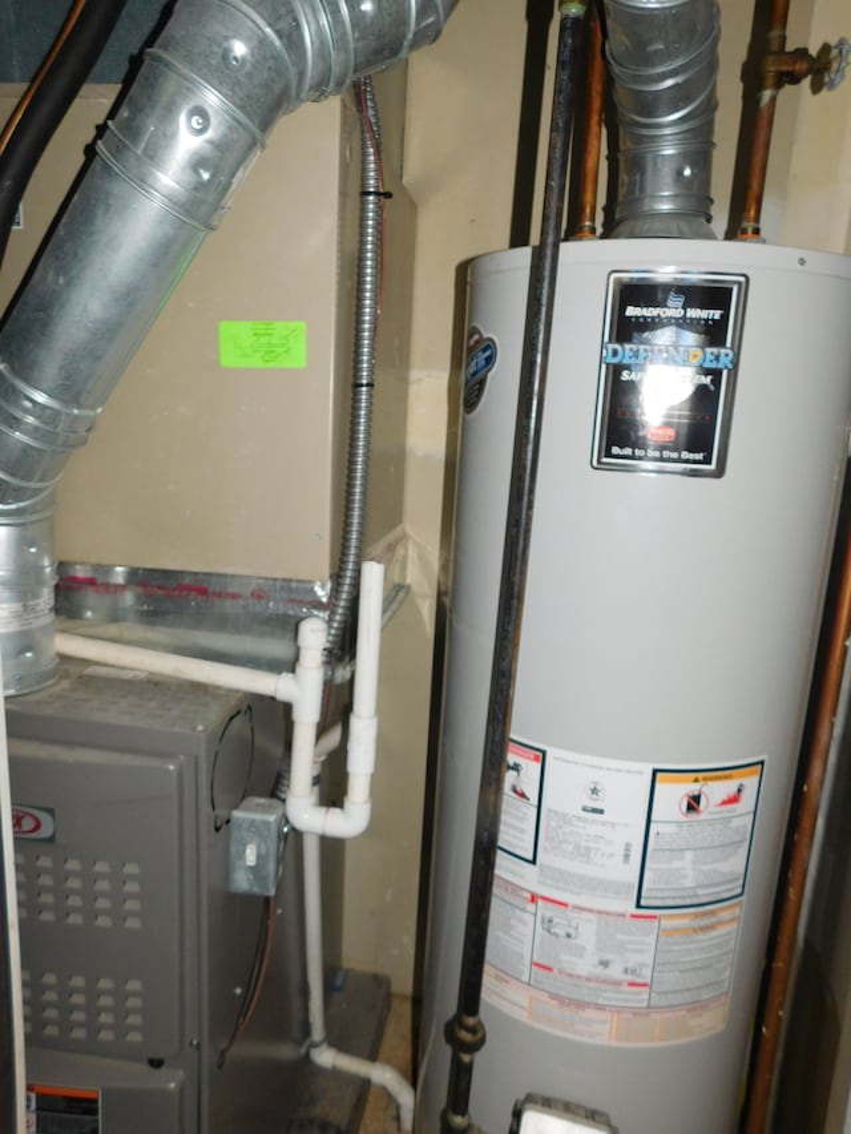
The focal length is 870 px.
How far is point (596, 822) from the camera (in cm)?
98.0
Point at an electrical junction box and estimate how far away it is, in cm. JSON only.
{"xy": [257, 846], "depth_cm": 101.3}
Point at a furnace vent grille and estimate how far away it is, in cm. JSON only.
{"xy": [79, 891], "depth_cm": 95.2}
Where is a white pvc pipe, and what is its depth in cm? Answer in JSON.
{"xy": [357, 733], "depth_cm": 106.2}
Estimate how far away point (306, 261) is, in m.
0.987
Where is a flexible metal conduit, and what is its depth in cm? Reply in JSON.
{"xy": [362, 372], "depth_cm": 106.9}
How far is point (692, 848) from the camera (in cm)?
98.9
